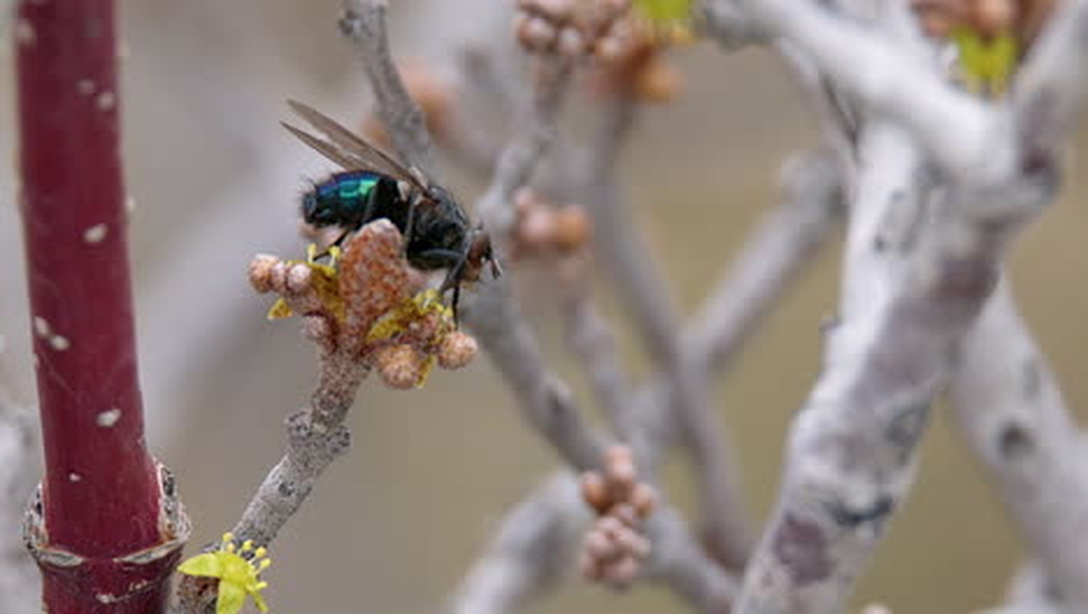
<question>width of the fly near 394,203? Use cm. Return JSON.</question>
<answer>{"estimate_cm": 0.5}</answer>
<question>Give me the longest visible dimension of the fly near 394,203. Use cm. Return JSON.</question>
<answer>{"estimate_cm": 1.2}</answer>
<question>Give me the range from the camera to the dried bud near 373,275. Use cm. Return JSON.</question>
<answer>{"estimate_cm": 9.2}</answer>
